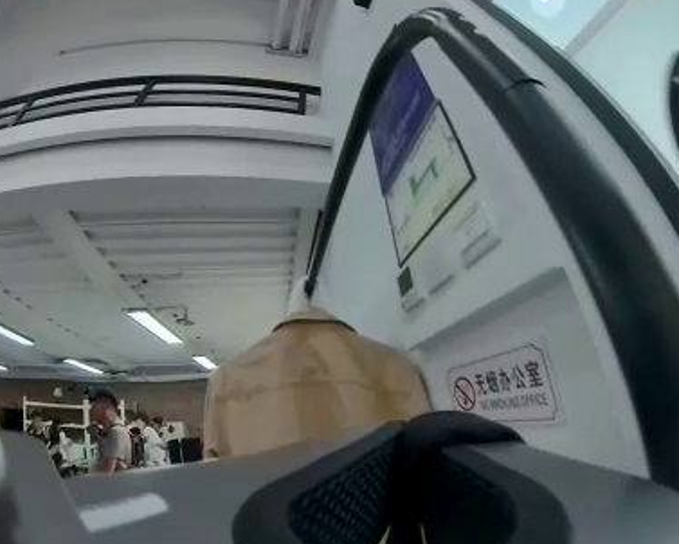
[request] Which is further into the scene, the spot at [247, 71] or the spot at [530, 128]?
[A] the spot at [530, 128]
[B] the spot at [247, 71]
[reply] B
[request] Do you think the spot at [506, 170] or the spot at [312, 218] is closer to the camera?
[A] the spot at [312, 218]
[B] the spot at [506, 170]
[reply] B
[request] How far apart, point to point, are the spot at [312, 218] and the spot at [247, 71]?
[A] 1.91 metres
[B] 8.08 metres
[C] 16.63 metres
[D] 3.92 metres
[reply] A
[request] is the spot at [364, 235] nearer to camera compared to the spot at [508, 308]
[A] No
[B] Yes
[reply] A
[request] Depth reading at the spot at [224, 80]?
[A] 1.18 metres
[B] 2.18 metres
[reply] B
